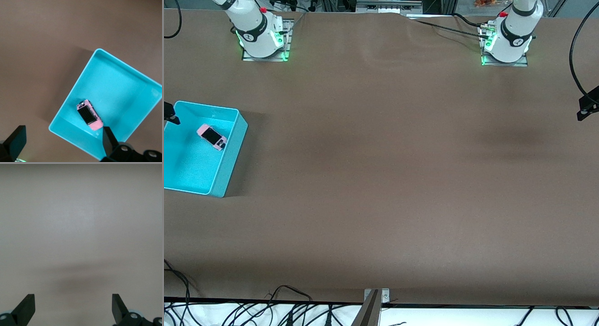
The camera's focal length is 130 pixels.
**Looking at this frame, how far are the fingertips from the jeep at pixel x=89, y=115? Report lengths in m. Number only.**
0.319

